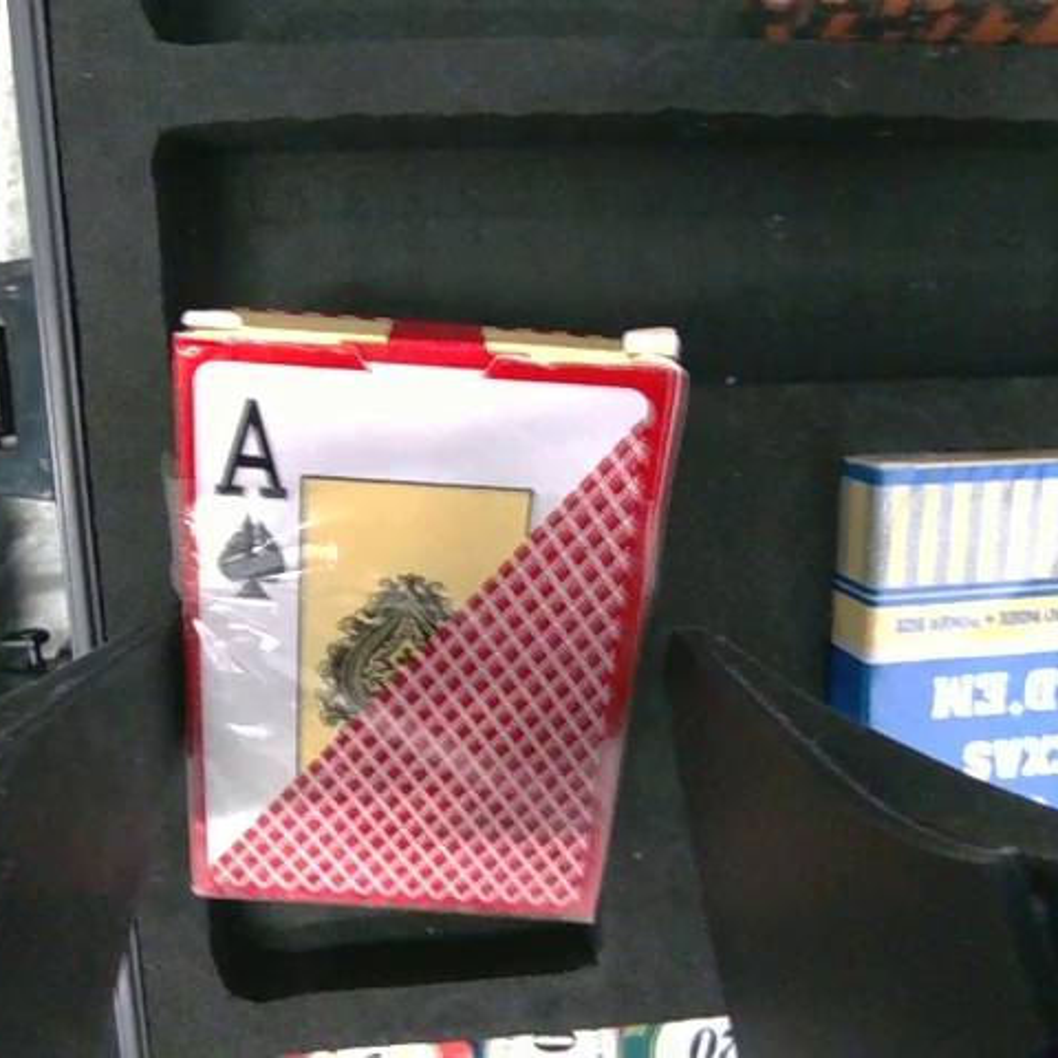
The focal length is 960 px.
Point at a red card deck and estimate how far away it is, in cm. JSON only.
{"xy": [426, 463], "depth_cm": 12.7}
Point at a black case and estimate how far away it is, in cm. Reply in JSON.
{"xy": [977, 247], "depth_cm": 17.4}
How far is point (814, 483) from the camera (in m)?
0.16
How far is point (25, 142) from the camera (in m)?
0.14
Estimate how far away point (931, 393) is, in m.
0.16
